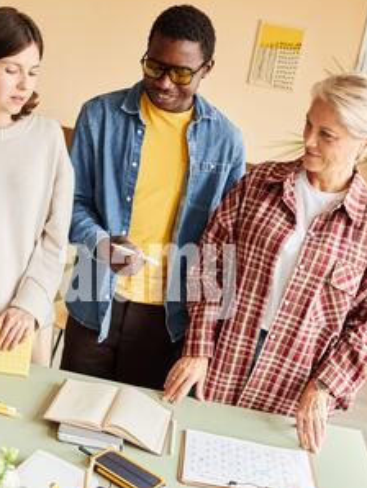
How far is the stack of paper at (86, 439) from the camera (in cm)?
141.5
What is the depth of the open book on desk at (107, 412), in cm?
149.0
